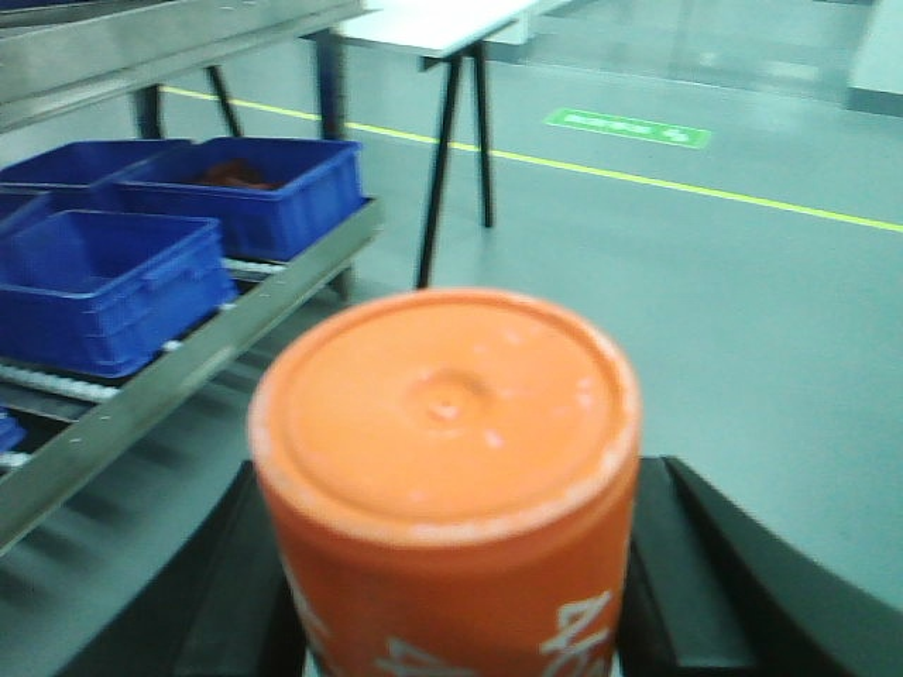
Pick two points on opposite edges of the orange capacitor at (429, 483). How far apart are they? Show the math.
Physical size ≈ 4.3 cm
Edge pixels: (260, 483), (637, 483)
Apparent size = 637 − 260 = 377 px
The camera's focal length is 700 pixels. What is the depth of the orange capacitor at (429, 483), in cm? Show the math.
Distance = focal length × physical size ÷ apparent size = 700 × 4.3 ÷ 377 = 8.0 cm
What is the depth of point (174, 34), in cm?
111.0
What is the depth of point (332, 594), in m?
0.075
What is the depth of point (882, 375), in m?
1.791
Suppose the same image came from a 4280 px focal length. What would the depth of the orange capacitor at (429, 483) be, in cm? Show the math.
Distance = focal length × physical size ÷ apparent size = 4280 × 4.3 ÷ 377 = 48.8 cm
